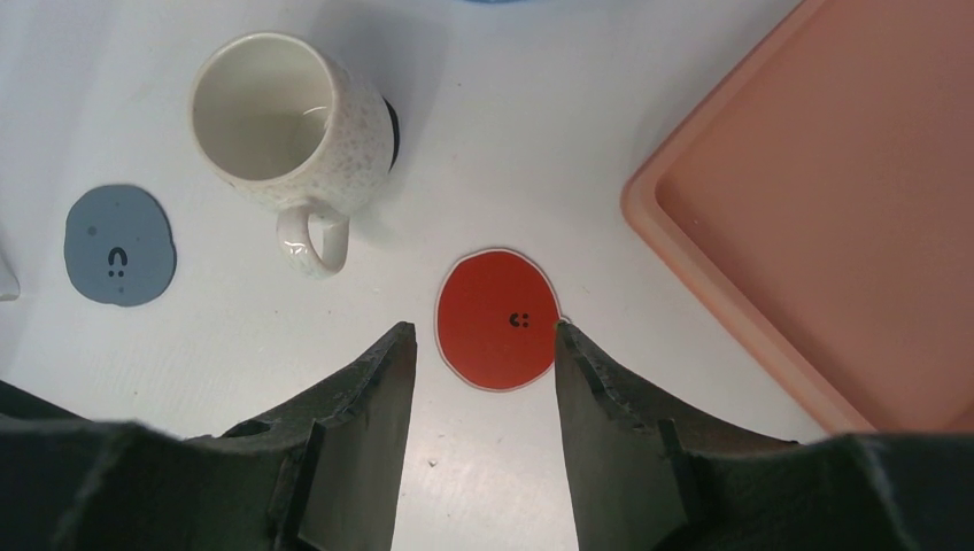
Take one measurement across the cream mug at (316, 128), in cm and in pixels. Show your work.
Real size ≈ 8.7 cm
Edge pixels: (240, 192), (370, 84)
Size in pixels = √((370 − 240)² + (192 − 84)²) = 169 px
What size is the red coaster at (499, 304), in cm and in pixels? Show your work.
Real size ≈ 8.8 cm
Edge pixels: (497, 249), (497, 389)
Size in pixels = 389 − 249 = 140 px
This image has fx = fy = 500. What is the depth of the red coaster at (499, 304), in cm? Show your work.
Distance from the camera = focal length × real size ÷ size in pixels = 500 × 8.8 ÷ 140 = 31.4 cm
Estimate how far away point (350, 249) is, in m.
0.32
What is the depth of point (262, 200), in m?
0.25
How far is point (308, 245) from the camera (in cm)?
24.6
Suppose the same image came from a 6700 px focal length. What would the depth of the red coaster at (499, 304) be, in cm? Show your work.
Distance from the camera = focal length × real size ÷ size in pixels = 6700 × 8.8 ÷ 140 = 421.1 cm
